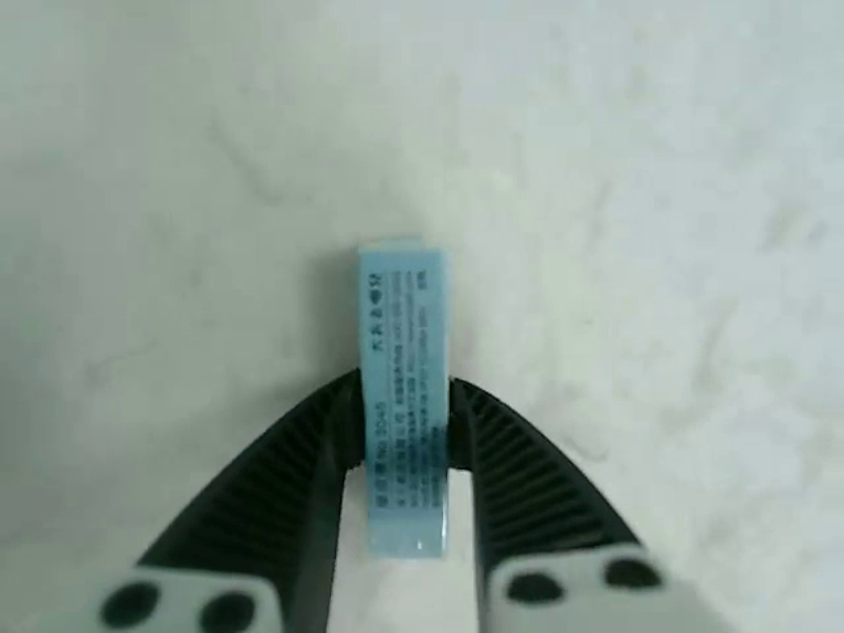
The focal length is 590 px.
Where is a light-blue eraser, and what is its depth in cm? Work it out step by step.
Location: (405, 383)
Opposite edges: (402, 241), (406, 557)
Apparent size = √((406 − 402)² + (557 − 241)²) = 316 px
Real size ≈ 6.9 cm
Depth = focal length × real size / apparent size = 590 × 6.9 / 316 = 12.9 cm
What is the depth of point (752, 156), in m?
0.133
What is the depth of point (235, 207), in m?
0.131
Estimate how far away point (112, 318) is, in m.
0.133
